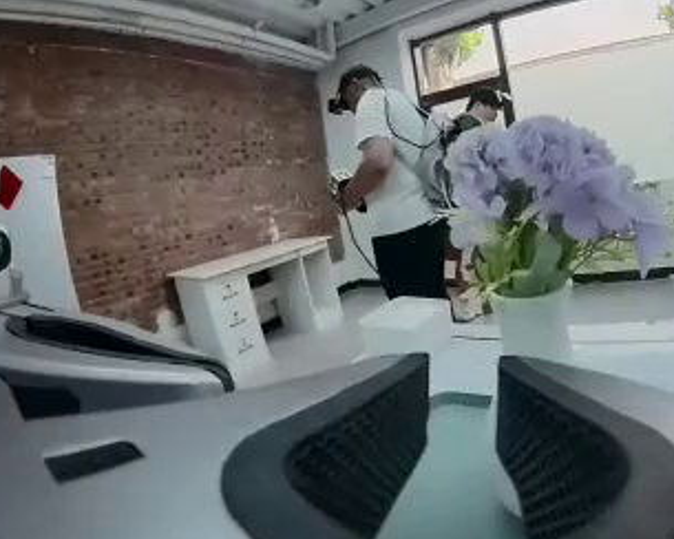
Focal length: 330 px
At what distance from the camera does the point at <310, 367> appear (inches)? It's 92.5 inches away.
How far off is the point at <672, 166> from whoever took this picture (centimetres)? Depth: 163.2 centimetres.
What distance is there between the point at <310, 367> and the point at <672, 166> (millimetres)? Around 3164 millimetres, point to point.
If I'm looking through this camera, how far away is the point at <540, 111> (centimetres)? Looks like 225.3 centimetres.
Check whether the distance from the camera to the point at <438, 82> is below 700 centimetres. yes
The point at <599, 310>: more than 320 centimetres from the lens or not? no
